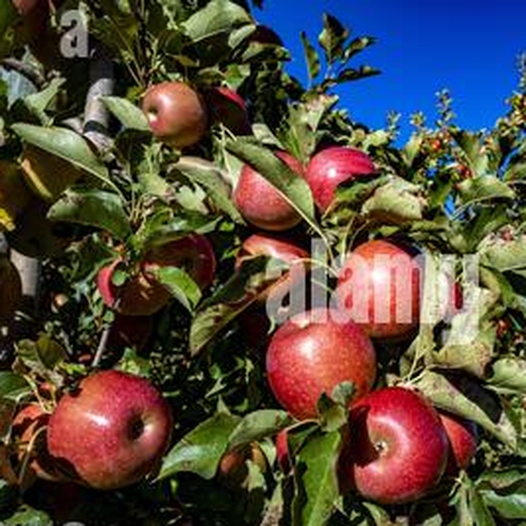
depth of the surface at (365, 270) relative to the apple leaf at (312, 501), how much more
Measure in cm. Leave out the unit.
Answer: 7.5
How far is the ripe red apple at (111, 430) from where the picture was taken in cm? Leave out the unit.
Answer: 55.1
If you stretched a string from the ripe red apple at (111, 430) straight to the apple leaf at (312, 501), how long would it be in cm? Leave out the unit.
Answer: 15.8
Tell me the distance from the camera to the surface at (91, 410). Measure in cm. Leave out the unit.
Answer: 56.2
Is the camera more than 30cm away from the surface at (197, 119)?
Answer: Yes.
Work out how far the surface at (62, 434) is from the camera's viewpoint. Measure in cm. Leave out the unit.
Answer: 55.5
